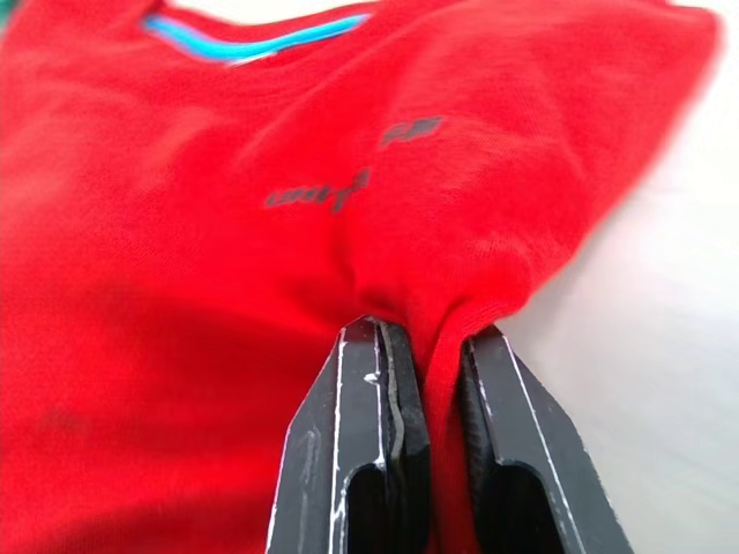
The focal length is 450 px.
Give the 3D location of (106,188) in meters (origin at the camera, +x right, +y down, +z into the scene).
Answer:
(-0.078, -0.025, 0.132)

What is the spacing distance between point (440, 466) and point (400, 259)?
34 mm

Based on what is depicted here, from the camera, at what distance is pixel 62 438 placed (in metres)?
0.096

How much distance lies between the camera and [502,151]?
0.091m

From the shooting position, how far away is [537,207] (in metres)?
0.089

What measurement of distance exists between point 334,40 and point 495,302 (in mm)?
136

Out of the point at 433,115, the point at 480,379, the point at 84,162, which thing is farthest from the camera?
the point at 84,162

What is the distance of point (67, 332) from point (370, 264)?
7.6cm

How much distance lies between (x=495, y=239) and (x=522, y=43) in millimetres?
65

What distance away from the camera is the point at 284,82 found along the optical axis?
0.161 meters

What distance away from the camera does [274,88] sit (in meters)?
0.160

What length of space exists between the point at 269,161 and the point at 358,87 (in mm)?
36

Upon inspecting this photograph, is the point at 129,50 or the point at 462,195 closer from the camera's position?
the point at 462,195

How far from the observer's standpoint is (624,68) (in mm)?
115

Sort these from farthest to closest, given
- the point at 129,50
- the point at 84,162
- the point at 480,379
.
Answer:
the point at 129,50 > the point at 84,162 > the point at 480,379

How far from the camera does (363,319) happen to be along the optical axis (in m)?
0.079

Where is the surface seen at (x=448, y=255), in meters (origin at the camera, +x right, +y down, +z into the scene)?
(0.013, -0.003, 0.076)

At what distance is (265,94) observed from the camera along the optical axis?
0.159m

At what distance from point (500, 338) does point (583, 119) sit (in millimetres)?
65

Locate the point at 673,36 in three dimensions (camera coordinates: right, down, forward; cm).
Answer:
(8.2, -6.5, 12.1)

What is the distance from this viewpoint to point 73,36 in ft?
0.638

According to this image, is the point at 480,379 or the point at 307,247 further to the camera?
the point at 307,247

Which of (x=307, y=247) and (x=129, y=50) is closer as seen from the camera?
(x=307, y=247)
